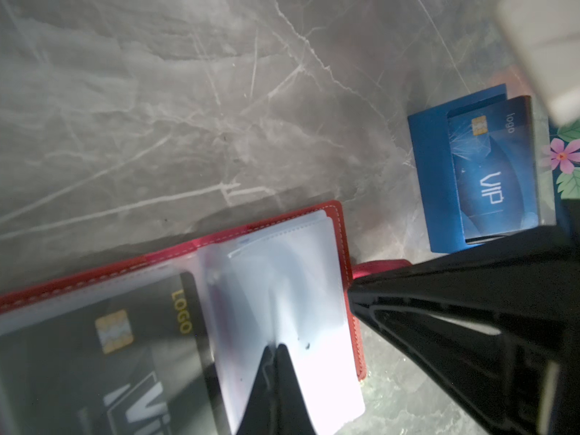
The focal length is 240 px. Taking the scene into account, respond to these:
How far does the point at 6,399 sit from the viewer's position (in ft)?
0.21

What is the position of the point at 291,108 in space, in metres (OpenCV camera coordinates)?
(0.000, -0.053, 0.125)

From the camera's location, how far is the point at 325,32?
13.9 centimetres

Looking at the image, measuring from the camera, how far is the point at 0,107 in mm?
68

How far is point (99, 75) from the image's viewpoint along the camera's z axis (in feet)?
0.27

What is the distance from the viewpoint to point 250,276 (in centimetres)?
10.8

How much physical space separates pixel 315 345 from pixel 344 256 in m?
0.05

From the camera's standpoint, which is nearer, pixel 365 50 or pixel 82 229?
pixel 82 229

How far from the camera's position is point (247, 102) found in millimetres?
112

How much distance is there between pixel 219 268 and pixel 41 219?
5.9 centimetres

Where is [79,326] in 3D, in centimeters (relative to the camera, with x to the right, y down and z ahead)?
(-6.5, 3.1, 7.3)

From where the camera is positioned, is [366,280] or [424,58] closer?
[366,280]

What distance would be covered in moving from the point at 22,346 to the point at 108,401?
29mm

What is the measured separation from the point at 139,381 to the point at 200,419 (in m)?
0.03

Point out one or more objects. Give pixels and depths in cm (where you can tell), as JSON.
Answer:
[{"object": "holder", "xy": [263, 227], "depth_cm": 11.5}, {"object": "blue credit card", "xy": [493, 169], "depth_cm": 17.4}, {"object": "blue tray", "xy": [429, 169], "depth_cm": 18.5}, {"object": "dark credit card", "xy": [94, 358], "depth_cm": 7.4}, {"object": "clear sleeve", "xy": [301, 301]}]

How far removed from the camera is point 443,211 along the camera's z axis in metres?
0.19

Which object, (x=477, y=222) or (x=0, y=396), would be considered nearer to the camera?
(x=0, y=396)

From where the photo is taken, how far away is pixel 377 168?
6.51 inches
